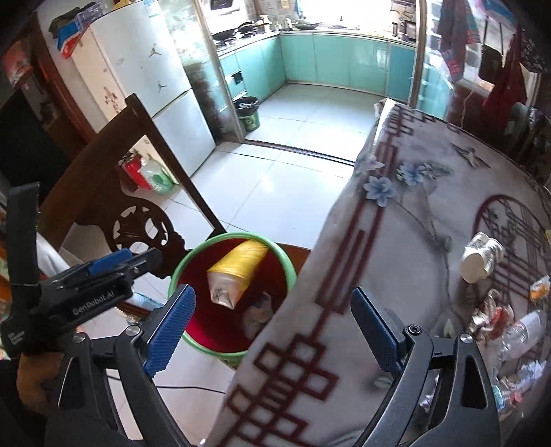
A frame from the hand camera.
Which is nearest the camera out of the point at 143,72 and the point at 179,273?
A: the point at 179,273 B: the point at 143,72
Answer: A: the point at 179,273
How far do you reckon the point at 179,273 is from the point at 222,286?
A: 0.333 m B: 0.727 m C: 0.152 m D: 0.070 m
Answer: C: 0.152 m
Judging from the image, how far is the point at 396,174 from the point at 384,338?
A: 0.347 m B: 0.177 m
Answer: A: 0.347 m
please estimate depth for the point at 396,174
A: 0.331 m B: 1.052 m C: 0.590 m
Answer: A: 0.331 m
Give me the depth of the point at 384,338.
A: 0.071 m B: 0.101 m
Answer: A: 0.071 m
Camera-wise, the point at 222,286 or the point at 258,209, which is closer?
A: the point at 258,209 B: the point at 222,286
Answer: B: the point at 222,286
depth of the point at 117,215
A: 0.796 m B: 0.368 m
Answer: B: 0.368 m
